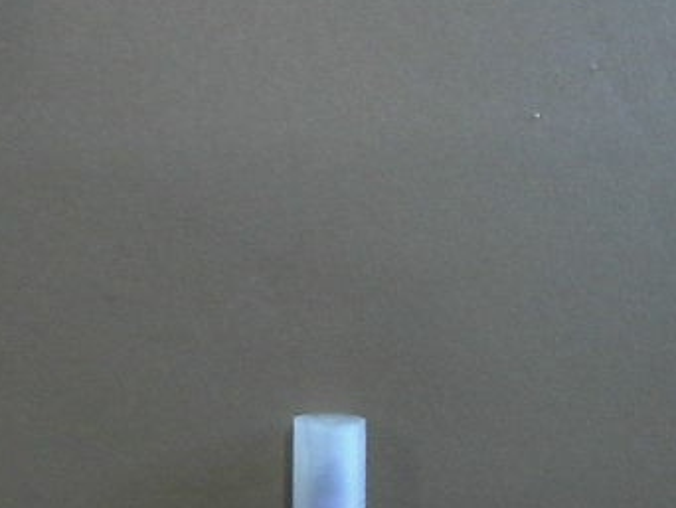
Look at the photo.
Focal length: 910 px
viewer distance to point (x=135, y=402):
20.4 cm
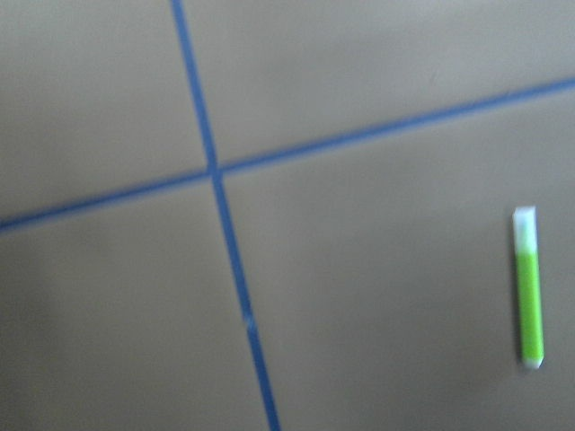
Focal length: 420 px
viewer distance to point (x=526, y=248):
36.4 cm
